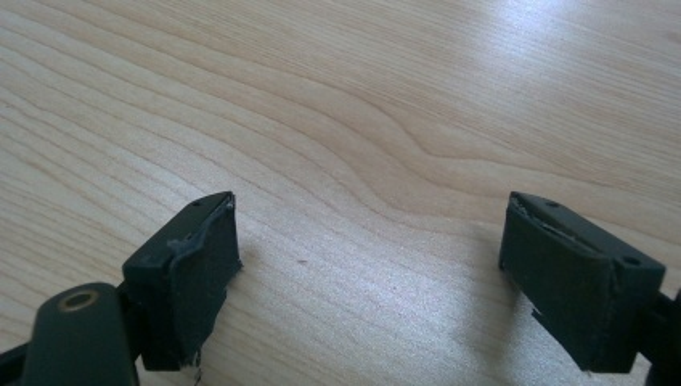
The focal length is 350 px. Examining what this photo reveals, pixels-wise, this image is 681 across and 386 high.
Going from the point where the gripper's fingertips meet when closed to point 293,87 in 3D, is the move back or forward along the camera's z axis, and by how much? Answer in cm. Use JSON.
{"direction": "forward", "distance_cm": 2.6}

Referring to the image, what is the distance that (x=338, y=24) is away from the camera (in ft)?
0.515

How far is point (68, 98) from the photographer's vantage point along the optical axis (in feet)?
0.441

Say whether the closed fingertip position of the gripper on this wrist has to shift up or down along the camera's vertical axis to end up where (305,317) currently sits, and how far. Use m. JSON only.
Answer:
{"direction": "down", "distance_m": 0.028}

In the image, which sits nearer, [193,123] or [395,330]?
[395,330]

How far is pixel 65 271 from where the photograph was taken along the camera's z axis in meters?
0.103

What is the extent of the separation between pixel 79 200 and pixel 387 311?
0.105m

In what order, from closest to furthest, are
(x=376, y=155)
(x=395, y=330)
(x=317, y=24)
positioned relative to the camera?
(x=395, y=330) → (x=376, y=155) → (x=317, y=24)

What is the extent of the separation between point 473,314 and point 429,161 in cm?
5.2

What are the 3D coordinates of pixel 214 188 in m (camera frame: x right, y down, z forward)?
(-0.042, -0.001, 0.117)

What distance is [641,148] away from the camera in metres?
0.127

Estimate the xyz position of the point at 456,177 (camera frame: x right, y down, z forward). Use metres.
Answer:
(0.040, -0.005, 0.120)

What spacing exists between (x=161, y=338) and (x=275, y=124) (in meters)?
0.085

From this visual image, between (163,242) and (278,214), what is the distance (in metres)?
0.049

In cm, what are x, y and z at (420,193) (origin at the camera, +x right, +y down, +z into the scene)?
(2.7, 0.0, 11.7)

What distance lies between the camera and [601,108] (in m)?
0.136

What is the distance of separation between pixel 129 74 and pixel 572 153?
0.571 ft

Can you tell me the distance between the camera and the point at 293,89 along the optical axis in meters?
0.138

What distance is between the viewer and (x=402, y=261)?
0.346 feet

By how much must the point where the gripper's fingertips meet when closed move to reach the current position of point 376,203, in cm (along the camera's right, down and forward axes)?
(0.3, -0.3, 0.2)

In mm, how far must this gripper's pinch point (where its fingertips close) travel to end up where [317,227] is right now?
17

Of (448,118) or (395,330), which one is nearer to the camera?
(395,330)

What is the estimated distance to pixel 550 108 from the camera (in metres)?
0.136

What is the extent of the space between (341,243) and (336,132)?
0.043 m

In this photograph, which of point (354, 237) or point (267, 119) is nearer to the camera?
point (354, 237)

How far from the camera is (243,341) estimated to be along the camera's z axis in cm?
9.4

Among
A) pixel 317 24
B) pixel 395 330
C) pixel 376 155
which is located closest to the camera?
pixel 395 330
